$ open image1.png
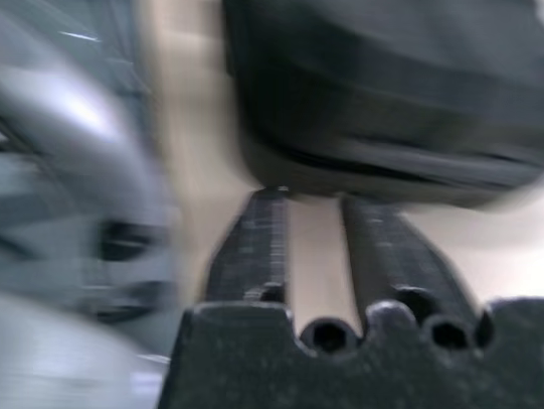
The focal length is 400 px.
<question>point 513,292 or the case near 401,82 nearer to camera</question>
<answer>The case near 401,82</answer>
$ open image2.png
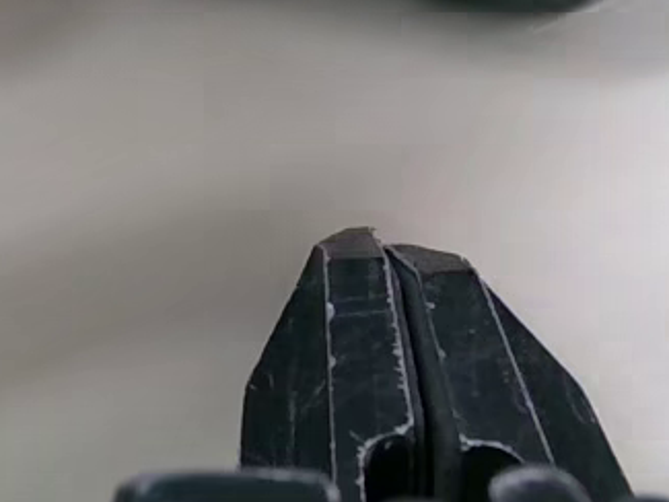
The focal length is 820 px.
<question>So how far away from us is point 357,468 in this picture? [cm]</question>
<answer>6.1 cm</answer>
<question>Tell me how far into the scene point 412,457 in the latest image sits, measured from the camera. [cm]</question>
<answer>6.5 cm</answer>
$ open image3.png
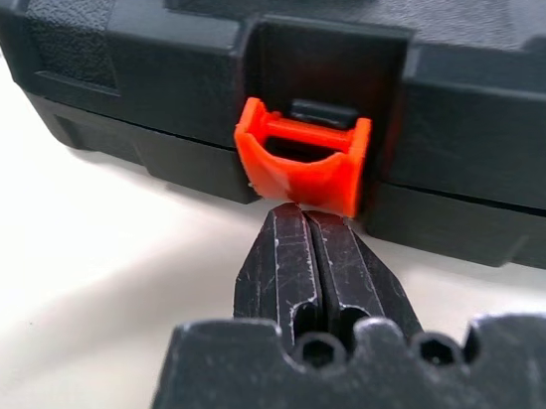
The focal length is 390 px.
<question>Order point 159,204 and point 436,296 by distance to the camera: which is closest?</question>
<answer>Point 436,296</answer>
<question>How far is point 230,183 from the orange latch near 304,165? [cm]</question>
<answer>4.2 cm</answer>
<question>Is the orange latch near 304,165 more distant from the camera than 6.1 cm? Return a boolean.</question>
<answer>True</answer>
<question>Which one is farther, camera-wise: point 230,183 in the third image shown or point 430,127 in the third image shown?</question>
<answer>Point 230,183 in the third image shown</answer>
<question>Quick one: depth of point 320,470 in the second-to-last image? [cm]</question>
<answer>6.1 cm</answer>
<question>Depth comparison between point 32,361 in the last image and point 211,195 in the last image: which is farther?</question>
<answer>Point 211,195 in the last image</answer>
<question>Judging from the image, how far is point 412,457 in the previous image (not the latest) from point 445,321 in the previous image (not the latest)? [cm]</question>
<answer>1.5 cm</answer>
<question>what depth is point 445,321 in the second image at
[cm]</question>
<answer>7.5 cm</answer>
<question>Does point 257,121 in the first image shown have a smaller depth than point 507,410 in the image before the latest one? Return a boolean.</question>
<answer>False</answer>
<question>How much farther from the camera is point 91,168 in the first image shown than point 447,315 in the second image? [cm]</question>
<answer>34.5 cm</answer>
